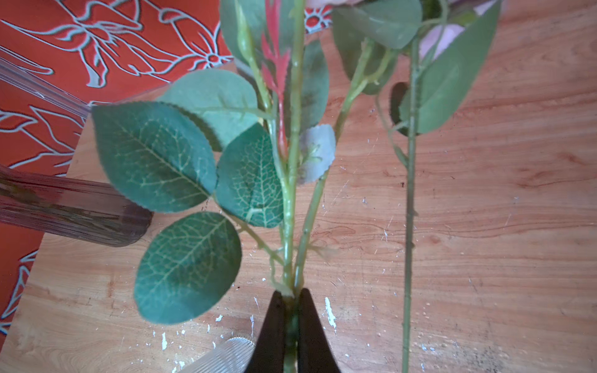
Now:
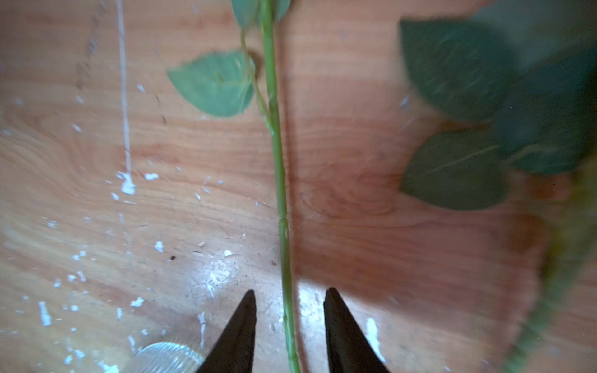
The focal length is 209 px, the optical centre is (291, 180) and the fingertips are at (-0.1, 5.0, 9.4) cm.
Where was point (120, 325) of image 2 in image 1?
[208, 335]
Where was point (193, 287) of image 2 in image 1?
[248, 301]
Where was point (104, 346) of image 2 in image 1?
[197, 353]
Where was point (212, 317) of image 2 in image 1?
[257, 316]
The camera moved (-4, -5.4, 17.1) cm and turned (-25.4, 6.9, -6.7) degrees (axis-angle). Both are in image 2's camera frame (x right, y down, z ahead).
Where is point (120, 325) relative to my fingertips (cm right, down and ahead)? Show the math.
In image 1: (208, 335)
Lens distortion: small
Corrected for the turn = (208, 335) rotated by (25.4, -6.9, 6.7) degrees = (185, 216)
Disparity in y = 216 - 325 = -109 px
Pixels from centre = 216 - 180 = 36 px
Depth = (focal length * move down - pixels from centre * move ahead) / disparity = (209 * (-5.4) - 36 * 17.1) / (-109) = (-1128.6 - 615.6) / (-109) = -1744.2 / (-109) = 16.0 cm
Right of the camera: about -13.1 cm
Down from the camera: about 10.4 cm
From the fingertips = (right, down, depth) - fingertips = (-13.1, 10.4, 16.0) - (-0.1, 5.0, 9.4) = (-13.0, 5.4, 6.6) cm
Between the fingers? no
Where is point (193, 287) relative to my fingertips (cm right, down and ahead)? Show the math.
In image 1: (248, 301)
Lens distortion: small, but non-square pixels can throw off triangulation
Estimated depth: about 13.2 cm
Right of the camera: about -6.2 cm
Down from the camera: about 6.3 cm
From the fingertips = (right, down, depth) - fingertips = (-6.2, 6.3, 13.2) - (-0.1, 5.0, 9.4) = (-6.1, 1.3, 3.8) cm
Between the fingers? no
